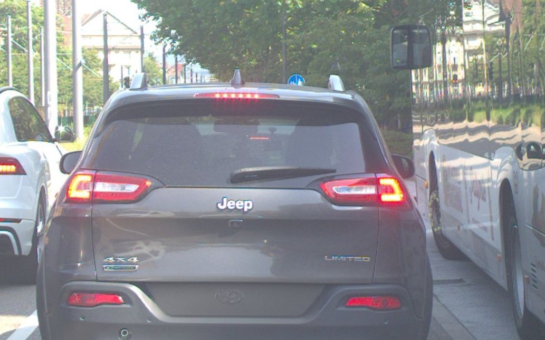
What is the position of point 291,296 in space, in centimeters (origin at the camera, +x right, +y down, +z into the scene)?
(8, 55, 792)

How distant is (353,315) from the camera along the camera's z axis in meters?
7.84

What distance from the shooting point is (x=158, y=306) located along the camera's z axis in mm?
7882

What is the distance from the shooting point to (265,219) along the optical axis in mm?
7826

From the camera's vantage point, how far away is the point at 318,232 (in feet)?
25.7

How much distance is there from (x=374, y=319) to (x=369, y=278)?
18 cm

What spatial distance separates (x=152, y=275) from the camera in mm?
7842

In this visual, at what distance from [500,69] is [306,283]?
1.27m

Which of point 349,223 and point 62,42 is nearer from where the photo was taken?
point 349,223

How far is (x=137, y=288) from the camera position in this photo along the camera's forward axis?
7.87 metres

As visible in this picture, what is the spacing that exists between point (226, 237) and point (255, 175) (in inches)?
12.5

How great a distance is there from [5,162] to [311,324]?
22.9 feet

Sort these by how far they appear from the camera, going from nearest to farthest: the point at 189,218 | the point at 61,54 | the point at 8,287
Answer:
the point at 189,218, the point at 8,287, the point at 61,54

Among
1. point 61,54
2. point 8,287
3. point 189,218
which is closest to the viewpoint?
point 189,218

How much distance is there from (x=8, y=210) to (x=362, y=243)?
686 centimetres

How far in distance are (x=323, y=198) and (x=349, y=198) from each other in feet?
0.36

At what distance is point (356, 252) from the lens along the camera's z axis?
25.9ft

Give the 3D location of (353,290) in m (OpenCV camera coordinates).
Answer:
(0.35, 0.52, 7.84)

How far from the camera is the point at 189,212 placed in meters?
7.82

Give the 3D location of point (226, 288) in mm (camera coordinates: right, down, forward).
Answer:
(-200, 513, 7865)

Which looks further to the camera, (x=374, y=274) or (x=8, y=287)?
(x=8, y=287)

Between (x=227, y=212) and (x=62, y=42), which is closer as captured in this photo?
(x=227, y=212)

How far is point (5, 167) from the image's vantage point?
47.1 feet
